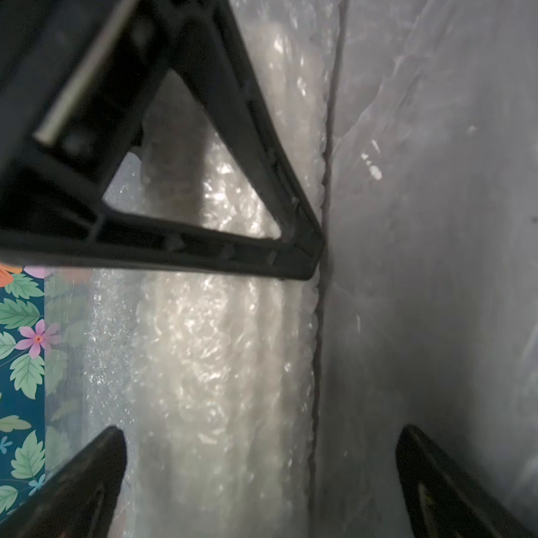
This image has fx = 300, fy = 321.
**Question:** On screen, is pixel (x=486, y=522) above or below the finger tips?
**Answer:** below

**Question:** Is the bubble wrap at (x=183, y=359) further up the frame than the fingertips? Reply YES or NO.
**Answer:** YES

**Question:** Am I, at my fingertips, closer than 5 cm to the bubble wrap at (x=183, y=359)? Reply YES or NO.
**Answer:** YES

